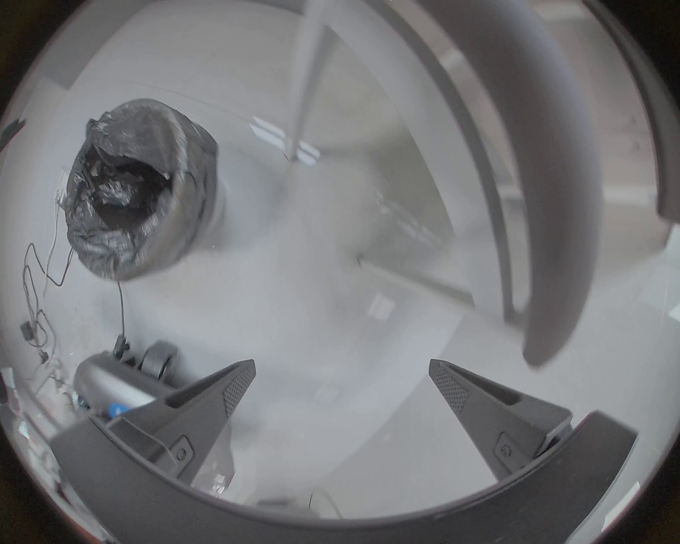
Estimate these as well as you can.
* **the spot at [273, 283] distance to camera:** 45 centimetres
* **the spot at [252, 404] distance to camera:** 51 centimetres
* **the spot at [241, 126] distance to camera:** 33 centimetres
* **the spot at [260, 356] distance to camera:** 48 centimetres
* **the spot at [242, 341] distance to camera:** 45 centimetres
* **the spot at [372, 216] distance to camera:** 49 centimetres
